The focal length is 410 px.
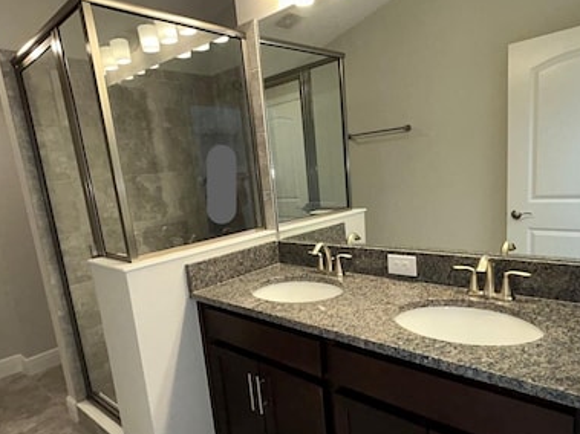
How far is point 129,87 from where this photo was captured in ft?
6.97

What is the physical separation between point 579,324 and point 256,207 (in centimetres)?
147

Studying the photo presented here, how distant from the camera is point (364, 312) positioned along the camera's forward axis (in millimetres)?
1305

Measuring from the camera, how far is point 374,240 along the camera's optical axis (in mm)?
1701

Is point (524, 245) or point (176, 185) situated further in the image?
point (176, 185)

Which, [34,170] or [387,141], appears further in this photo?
[34,170]

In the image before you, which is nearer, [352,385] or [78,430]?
[352,385]

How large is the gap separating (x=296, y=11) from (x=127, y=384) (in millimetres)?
1759

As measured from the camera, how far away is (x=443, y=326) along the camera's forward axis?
4.28ft

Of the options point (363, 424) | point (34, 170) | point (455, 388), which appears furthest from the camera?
point (34, 170)

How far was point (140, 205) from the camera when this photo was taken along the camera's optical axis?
2.09 meters

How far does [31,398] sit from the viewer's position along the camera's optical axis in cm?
272

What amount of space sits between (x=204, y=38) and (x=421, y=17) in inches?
41.0

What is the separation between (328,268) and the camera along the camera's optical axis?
5.90 ft

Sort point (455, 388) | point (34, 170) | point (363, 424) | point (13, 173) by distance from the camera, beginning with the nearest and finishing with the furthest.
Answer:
point (455, 388), point (363, 424), point (34, 170), point (13, 173)

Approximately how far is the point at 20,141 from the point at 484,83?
218 cm

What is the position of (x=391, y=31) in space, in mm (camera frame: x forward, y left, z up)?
(1543, -372, 669)

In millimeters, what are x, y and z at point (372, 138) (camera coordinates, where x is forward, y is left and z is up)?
(1651, -333, 305)

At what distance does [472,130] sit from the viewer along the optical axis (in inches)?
55.2

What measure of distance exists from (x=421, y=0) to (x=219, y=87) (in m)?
1.17

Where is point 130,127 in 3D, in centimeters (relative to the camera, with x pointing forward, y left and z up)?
(217, 81, 44)

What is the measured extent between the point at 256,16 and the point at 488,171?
1242 millimetres

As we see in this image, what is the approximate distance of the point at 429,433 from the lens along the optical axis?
40.5 inches
